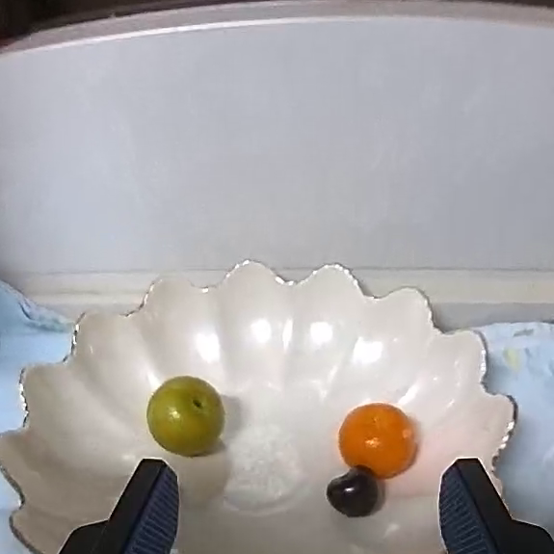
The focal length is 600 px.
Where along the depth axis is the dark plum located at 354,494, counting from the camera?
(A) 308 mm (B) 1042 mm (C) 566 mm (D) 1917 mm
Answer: (A) 308 mm
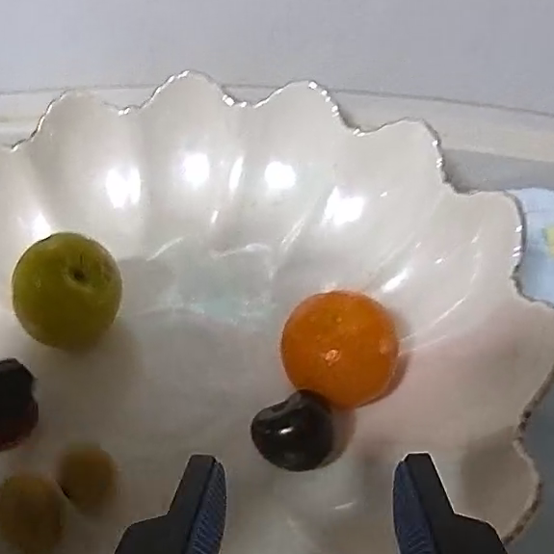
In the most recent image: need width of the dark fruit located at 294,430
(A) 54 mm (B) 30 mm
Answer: (B) 30 mm
